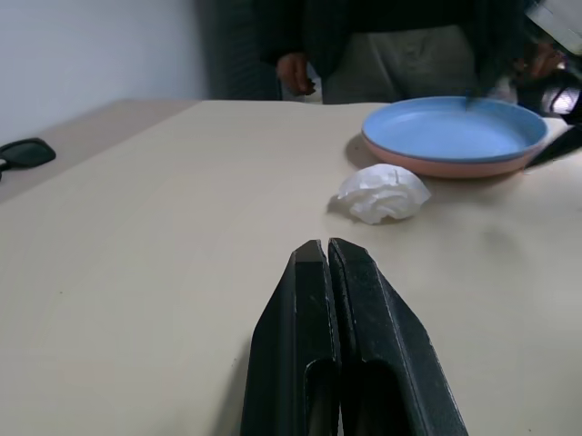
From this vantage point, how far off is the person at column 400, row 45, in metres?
0.778 metres
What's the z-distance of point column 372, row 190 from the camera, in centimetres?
28.8 centimetres
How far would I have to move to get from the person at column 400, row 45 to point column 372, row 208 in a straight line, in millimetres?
640 millimetres
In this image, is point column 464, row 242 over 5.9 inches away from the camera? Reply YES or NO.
YES
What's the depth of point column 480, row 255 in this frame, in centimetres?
25.1 centimetres
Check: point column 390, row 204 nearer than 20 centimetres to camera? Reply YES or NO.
NO
